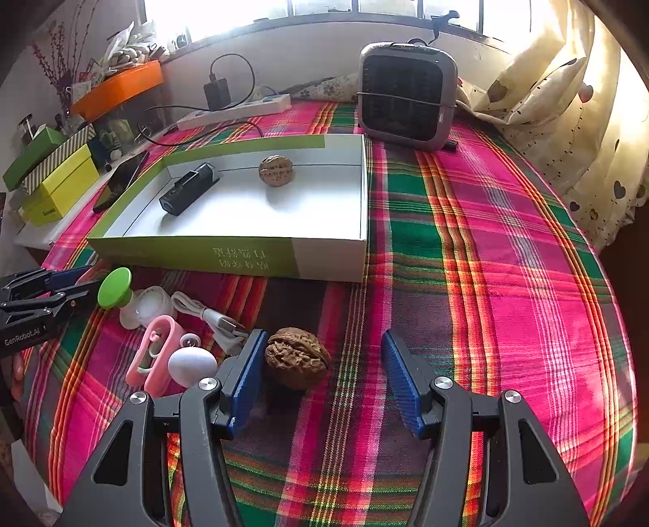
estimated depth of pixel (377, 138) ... 278 millimeters
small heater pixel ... (406, 97)
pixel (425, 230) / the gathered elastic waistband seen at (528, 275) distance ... Not in view
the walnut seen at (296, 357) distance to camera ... 102 millimeters
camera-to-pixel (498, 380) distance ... 101 millimeters
